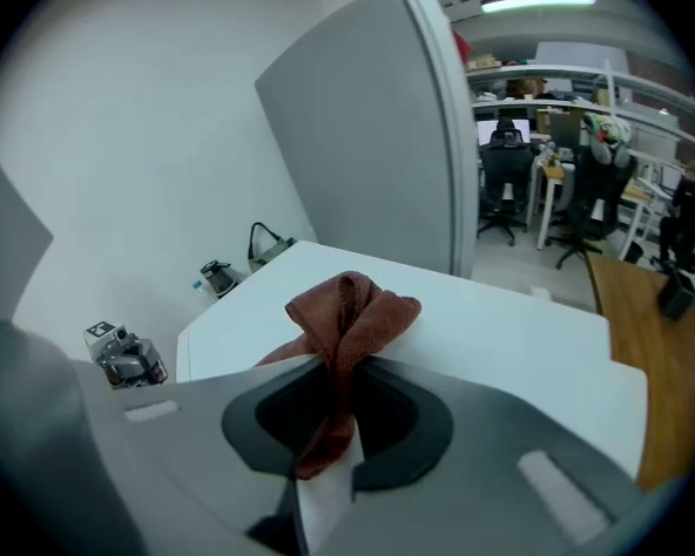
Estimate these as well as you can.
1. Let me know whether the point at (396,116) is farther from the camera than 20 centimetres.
yes
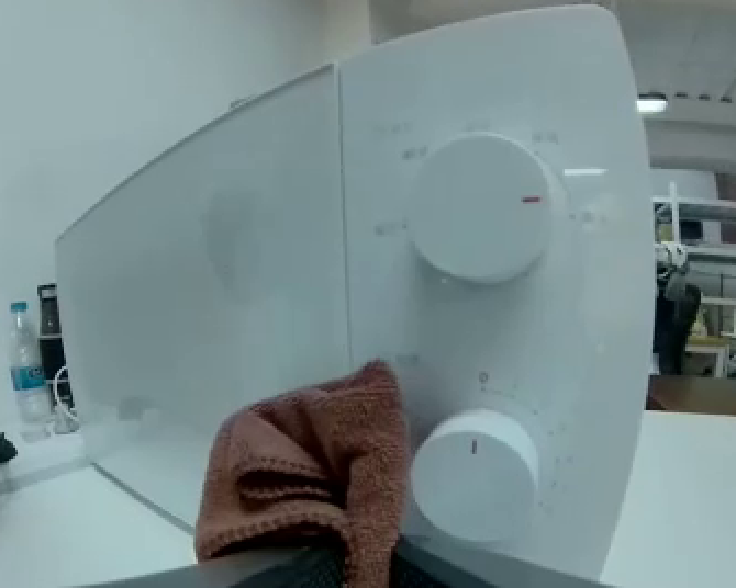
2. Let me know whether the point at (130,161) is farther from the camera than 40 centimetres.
yes
